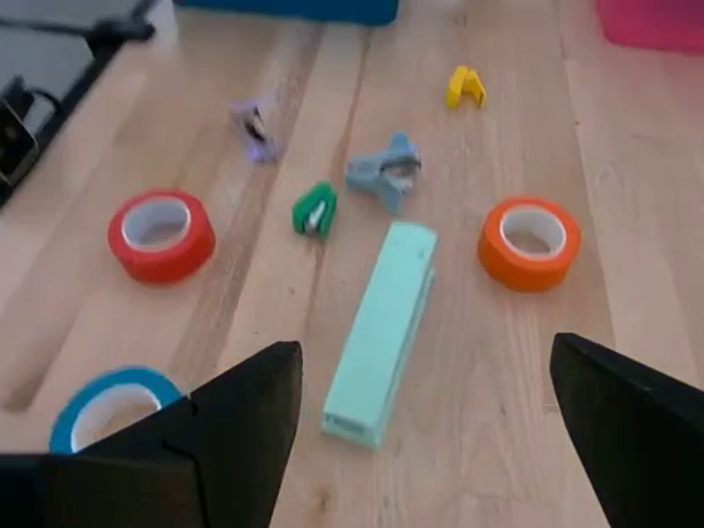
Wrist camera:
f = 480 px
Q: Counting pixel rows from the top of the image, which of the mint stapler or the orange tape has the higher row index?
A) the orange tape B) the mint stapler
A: B) the mint stapler
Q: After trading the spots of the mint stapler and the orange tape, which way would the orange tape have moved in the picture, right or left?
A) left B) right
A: A) left
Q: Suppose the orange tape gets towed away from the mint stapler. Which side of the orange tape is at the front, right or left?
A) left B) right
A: B) right
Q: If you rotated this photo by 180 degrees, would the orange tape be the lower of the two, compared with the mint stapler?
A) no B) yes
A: B) yes
